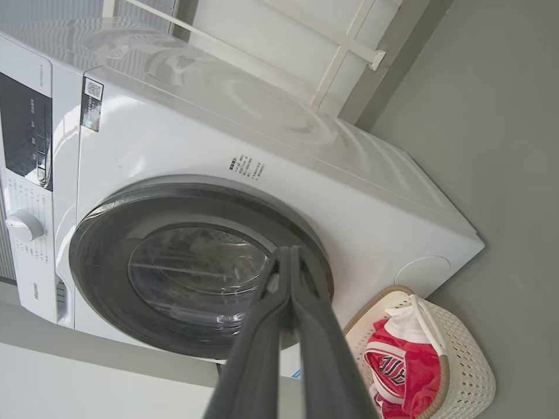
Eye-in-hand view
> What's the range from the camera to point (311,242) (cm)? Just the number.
44.0
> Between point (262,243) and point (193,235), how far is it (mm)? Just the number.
142
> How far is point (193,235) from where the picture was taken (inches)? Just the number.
20.7
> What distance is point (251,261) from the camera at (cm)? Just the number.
56.4
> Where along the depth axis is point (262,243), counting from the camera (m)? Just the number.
0.475
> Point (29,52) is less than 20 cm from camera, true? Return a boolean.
False
